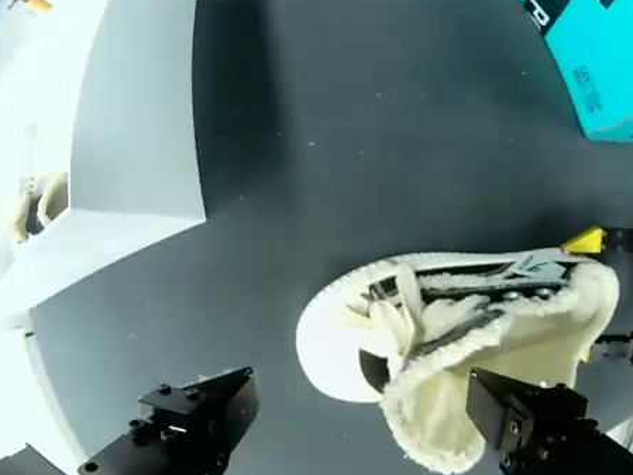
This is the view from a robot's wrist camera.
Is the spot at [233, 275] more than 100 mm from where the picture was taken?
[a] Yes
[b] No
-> a
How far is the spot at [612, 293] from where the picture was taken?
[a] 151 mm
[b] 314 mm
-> a
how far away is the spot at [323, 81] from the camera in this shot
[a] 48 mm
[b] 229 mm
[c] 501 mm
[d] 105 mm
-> b
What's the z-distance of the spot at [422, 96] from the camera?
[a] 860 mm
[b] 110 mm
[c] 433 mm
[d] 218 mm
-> d
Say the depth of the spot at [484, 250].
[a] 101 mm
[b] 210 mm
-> b
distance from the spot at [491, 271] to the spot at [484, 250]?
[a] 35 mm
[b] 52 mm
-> a
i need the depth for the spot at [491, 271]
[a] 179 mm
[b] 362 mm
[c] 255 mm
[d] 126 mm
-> a
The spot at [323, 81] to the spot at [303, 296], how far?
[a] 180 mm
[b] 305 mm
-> a
